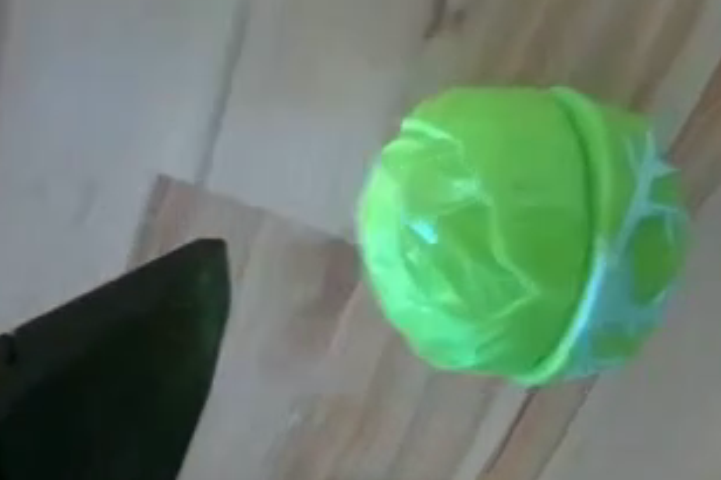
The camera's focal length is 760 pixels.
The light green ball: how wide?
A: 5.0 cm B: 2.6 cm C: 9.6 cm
A: 5.0 cm
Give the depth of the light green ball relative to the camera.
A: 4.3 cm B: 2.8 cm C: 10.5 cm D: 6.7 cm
C: 10.5 cm
